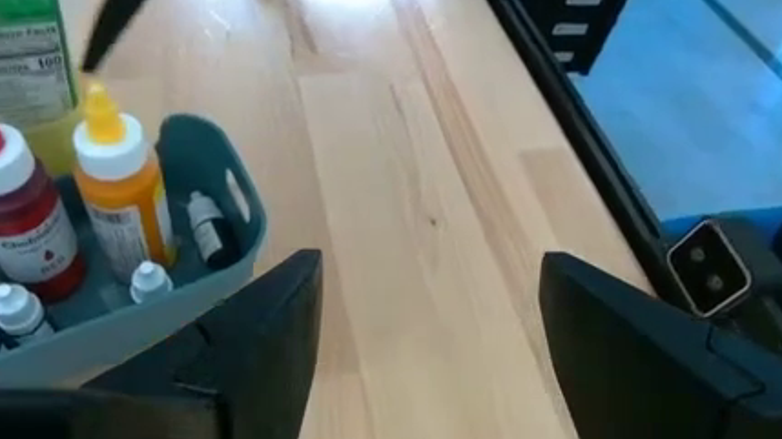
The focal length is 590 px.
In image coordinates, is the end effector's position left of the red-capped bottle at (11, 204)? Answer yes or no. Answer: No.
How do I get the red-capped bottle at (11, 204) to the location of the orange bottle at (123, 190)? Answer in camera directions: left/right, up/down, forward/back. In cm, please. A rough figure will do. Answer: Right by 4cm, up by 1cm and forward by 1cm.
